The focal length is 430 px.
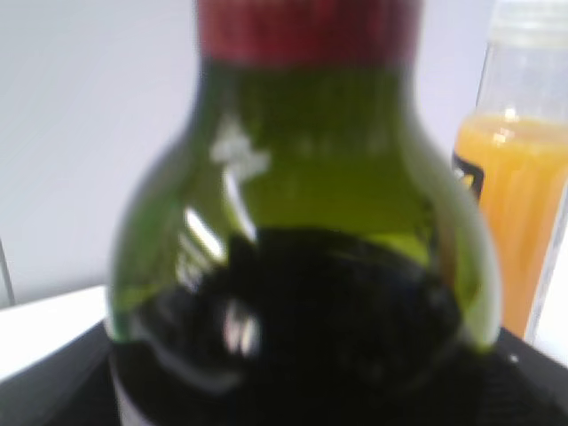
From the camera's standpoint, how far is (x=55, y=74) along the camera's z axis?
263mm

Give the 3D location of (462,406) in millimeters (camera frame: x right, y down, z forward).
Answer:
(38, 44, 95)

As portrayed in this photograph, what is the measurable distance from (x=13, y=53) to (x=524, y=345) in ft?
0.926

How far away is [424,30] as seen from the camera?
1.217ft

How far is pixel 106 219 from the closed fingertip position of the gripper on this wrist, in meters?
0.231

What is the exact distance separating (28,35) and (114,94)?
54 mm

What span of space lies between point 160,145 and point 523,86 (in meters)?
0.226

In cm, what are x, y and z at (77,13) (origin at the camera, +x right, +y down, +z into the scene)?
(-12.2, -10.9, 25.6)

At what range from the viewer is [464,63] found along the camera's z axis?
0.407 meters

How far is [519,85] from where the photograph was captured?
0.597 feet

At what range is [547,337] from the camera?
0.262 metres

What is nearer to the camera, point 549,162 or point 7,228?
point 549,162

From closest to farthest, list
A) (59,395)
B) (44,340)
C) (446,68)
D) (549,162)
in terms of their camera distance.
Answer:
(59,395), (549,162), (44,340), (446,68)

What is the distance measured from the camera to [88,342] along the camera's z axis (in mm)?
86

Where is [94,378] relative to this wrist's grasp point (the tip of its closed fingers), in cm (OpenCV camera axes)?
(-3.6, -0.1, -4.3)

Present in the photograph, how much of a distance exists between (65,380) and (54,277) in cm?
26.7

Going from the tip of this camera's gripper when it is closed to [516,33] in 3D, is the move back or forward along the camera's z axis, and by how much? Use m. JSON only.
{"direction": "forward", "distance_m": 0.055}

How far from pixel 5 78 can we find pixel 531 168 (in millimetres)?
276

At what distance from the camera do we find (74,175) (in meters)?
0.290

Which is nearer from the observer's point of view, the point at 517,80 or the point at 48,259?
the point at 517,80

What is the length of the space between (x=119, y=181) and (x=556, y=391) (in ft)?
0.942

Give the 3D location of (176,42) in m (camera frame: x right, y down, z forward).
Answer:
(-0.072, -0.104, 0.286)

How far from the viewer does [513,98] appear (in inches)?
7.30

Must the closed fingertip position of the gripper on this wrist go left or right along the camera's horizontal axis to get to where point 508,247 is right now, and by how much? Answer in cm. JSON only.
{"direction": "right", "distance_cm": 9.4}

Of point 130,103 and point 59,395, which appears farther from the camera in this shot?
point 130,103

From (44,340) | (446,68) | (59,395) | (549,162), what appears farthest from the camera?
(446,68)

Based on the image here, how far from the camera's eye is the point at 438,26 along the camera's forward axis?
14.81 inches
